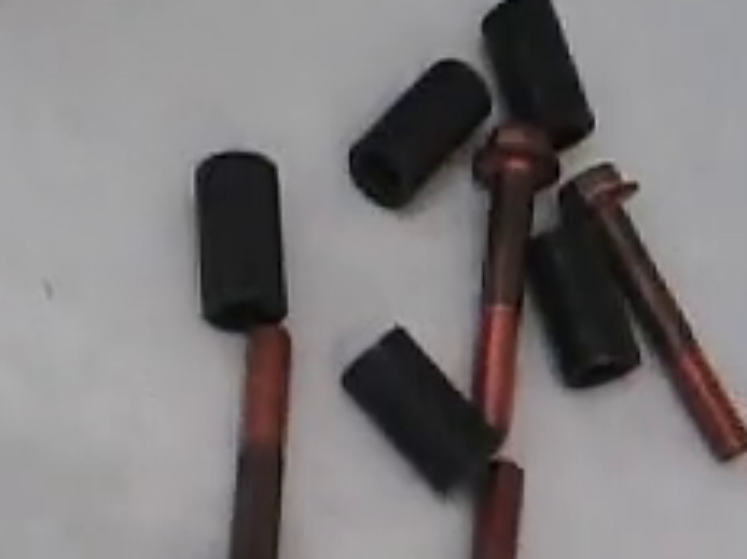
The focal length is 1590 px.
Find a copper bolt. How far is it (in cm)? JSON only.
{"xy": [519, 166], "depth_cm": 35.1}
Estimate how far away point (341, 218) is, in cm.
34.3
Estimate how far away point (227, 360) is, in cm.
32.3
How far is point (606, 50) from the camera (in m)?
0.384
